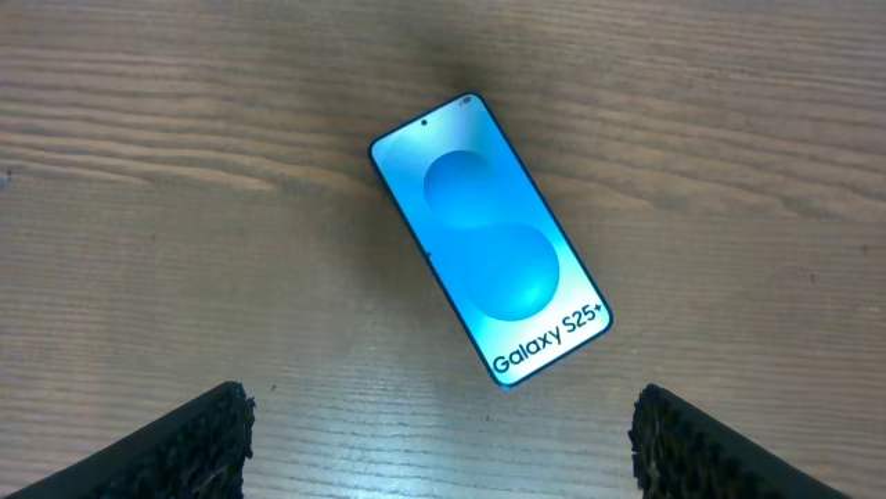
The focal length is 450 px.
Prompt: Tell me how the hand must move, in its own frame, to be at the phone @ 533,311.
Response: Move 4.9 centimeters to the right, 6.7 centimeters down and 13.7 centimeters forward.

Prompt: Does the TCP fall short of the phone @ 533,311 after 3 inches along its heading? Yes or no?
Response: Yes.

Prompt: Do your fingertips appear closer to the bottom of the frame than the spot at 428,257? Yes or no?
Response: Yes.

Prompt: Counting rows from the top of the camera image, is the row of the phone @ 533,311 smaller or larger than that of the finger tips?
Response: The row number is smaller for the phone @ 533,311.

